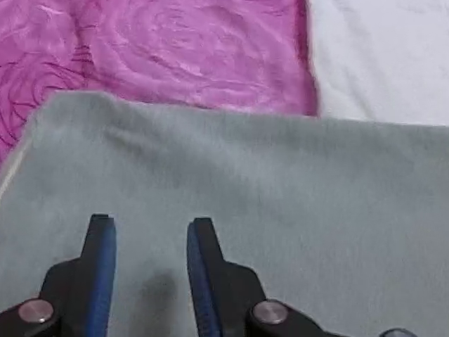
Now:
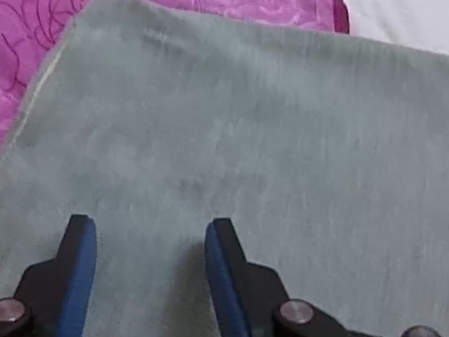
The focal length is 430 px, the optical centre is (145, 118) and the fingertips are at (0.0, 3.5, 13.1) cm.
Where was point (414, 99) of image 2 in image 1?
[384, 176]
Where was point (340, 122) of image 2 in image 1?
[307, 208]
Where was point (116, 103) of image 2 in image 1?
[80, 205]
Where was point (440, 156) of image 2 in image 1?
[411, 233]
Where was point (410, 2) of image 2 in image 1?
[381, 62]
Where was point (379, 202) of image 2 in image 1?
[348, 285]
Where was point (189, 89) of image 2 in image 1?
[152, 187]
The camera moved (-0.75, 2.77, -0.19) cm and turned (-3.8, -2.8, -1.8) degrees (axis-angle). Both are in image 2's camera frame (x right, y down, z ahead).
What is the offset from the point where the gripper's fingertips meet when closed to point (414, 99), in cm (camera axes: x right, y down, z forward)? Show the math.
Same point in image 1: (384, 176)
Lens distortion: too large to triangulate
Estimated depth ≈ 17.3 cm
Right of the camera ≈ 12.6 cm
Down from the camera ≈ -0.9 cm
From the fingertips = (right, down, depth) − fingertips = (12.6, -0.9, 17.3) − (0.0, 3.5, 13.1) = (12.6, -4.4, 4.2) cm
Would closing now pinch that exact spot? no
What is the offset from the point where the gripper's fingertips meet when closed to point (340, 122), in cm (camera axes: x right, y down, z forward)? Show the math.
Same point in image 1: (307, 208)
Lens distortion: too large to triangulate
Estimated depth ≈ 16.2 cm
Right of the camera ≈ 7.9 cm
Down from the camera ≈ 0.1 cm
From the fingertips = (right, down, depth) − fingertips = (7.9, 0.1, 16.2) − (0.0, 3.5, 13.1) = (7.9, -3.4, 3.1) cm
Would closing now pinch that exact spot? no
